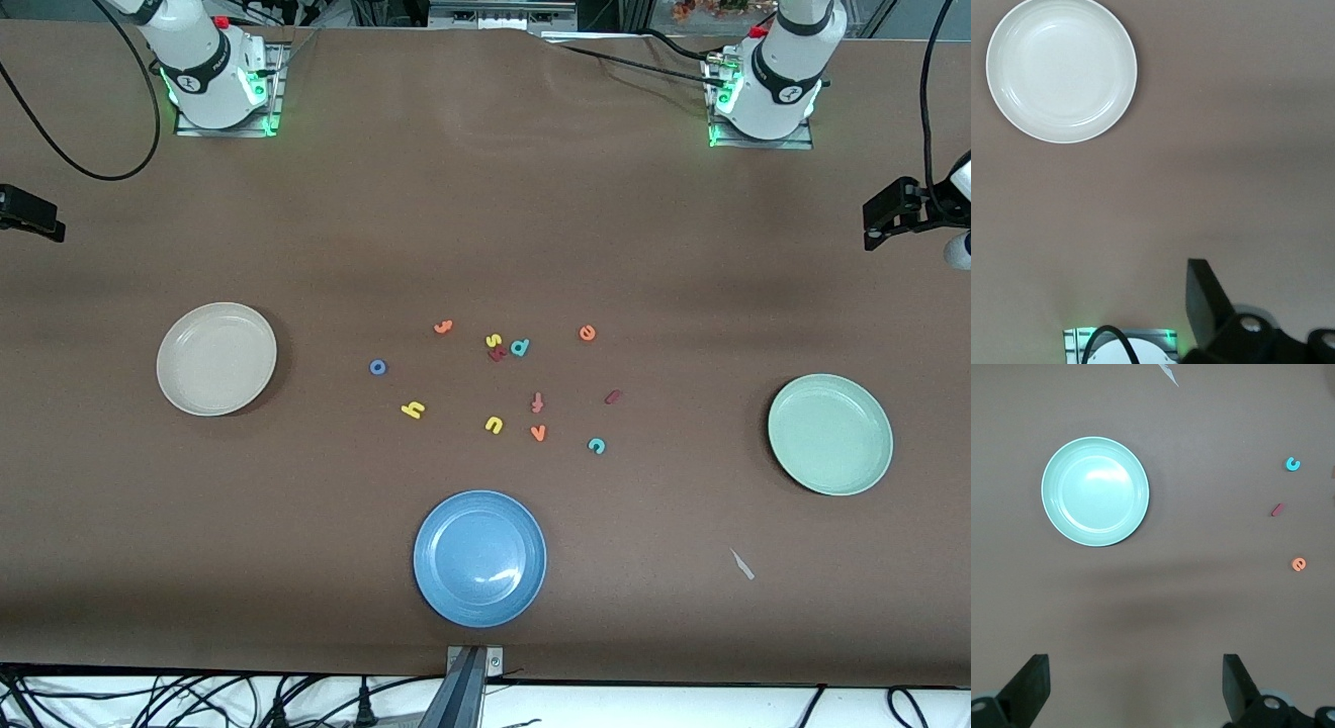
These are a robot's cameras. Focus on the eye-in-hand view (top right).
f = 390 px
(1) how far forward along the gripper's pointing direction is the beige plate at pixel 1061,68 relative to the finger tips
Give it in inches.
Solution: Roughly 14.9 in.
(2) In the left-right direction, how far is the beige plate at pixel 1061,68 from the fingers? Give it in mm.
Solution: Left 40 mm.
